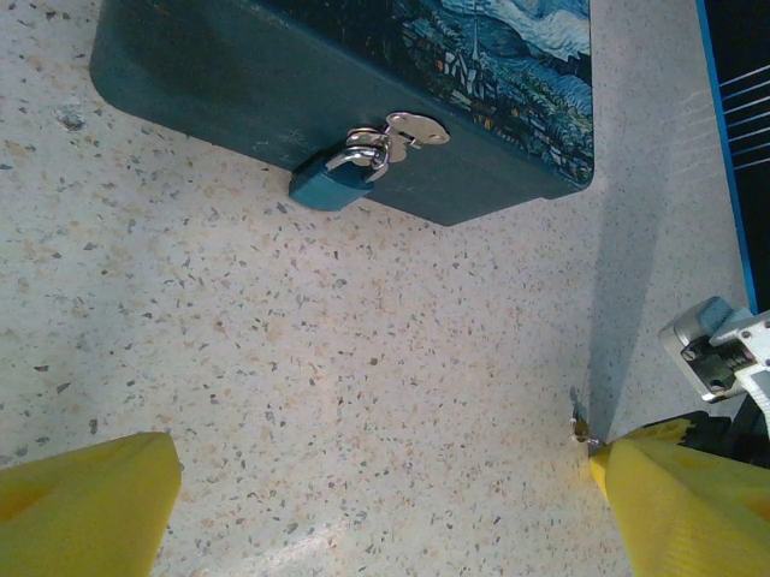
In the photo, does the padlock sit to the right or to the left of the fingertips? left
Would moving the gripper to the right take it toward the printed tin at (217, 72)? No
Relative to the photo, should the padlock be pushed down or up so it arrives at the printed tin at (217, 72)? up
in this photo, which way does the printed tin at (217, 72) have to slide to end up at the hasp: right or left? right
